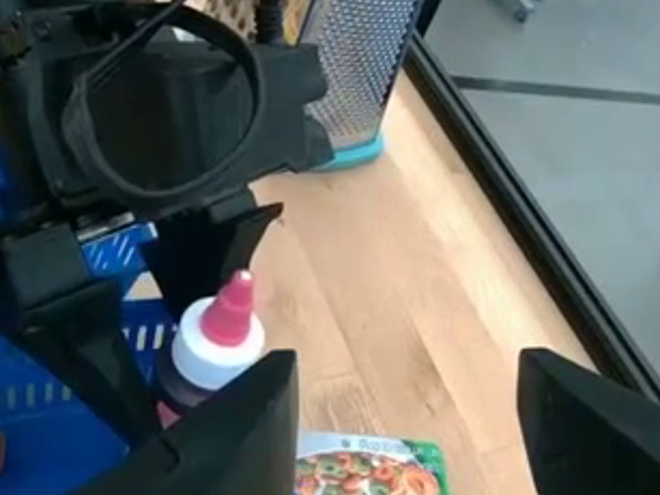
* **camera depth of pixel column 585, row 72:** 2725 millimeters.
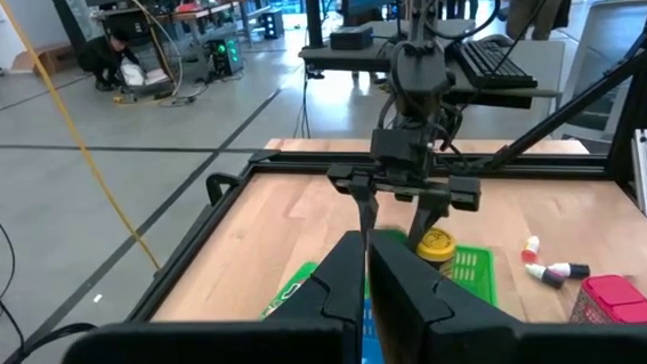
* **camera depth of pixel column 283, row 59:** 5275 millimeters.
